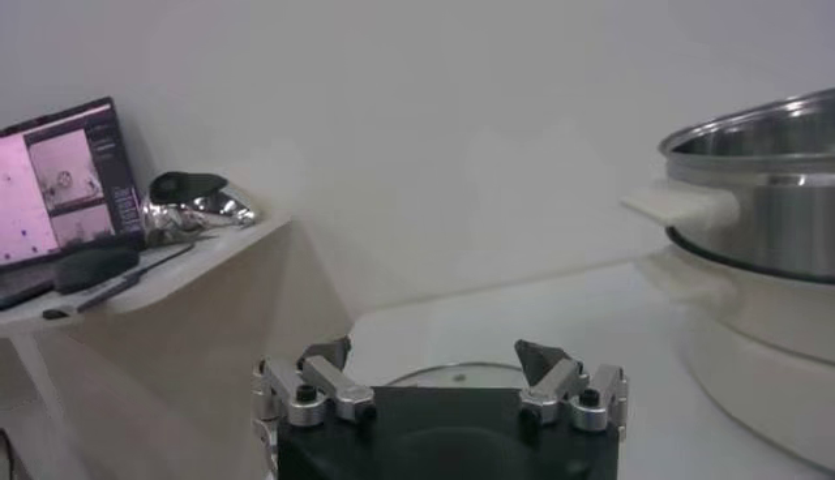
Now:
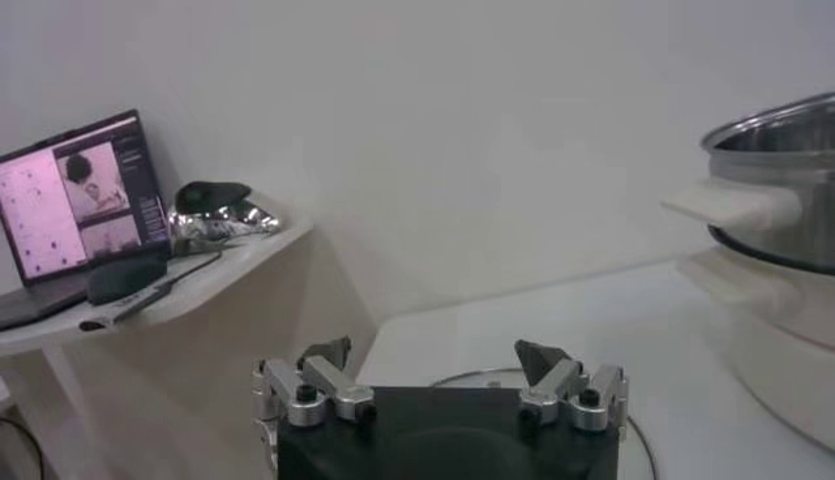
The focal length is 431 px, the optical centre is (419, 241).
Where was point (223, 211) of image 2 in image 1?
[199, 203]
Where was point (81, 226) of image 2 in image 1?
[52, 214]
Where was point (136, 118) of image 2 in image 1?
[110, 105]
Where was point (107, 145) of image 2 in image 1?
[80, 132]
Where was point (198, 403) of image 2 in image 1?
[173, 395]
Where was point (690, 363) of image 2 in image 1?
[649, 359]
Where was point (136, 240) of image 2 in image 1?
[109, 230]
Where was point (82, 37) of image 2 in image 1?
[55, 21]
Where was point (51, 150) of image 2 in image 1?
[21, 136]
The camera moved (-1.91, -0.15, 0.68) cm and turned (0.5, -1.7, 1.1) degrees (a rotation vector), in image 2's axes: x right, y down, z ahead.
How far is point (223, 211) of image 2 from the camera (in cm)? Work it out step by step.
Same point in image 1: (199, 203)
Lens distortion: small
Without the rotation = (199, 203) rotated by (-0.5, 1.7, -1.1) degrees = (214, 211)
Disparity in x = 214 - 223 = -9 px, too small to triangulate
Depth: about 68.0 cm
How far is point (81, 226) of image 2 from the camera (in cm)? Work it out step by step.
Same point in image 1: (52, 214)
Lens distortion: small
Without the rotation = (52, 214) rotated by (-0.5, 1.7, -1.1) degrees = (73, 225)
Disparity in x = 73 - 81 = -8 px, too small to triangulate
Depth: about 76.5 cm
